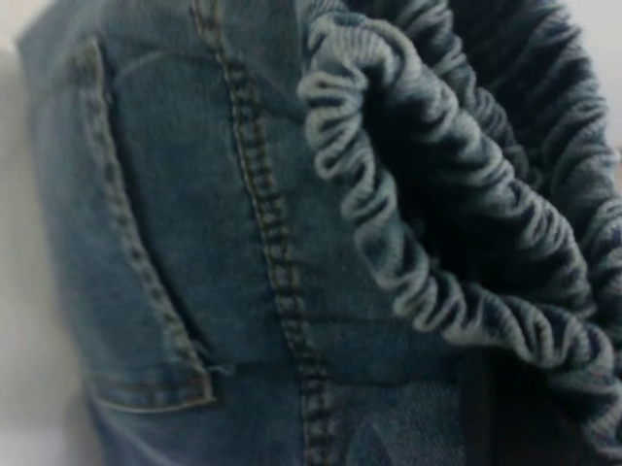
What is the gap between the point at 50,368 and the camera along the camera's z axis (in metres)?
0.288

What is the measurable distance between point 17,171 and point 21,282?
5.3 centimetres

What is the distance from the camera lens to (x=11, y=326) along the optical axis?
27.9 cm

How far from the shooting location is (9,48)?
28.6cm

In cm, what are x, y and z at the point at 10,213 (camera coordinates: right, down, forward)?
(-14.4, -1.3, 28.2)

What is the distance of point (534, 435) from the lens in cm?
8.8

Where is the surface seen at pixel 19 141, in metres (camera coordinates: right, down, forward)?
(-0.142, -0.047, 0.286)

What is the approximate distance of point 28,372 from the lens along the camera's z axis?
0.281 metres

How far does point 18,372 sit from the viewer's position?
10.97 inches

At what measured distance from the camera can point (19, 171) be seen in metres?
0.286

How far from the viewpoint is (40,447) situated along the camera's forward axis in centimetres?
28.1

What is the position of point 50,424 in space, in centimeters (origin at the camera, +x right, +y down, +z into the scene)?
(-12.7, 8.8, 28.5)

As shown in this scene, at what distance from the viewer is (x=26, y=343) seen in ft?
0.927
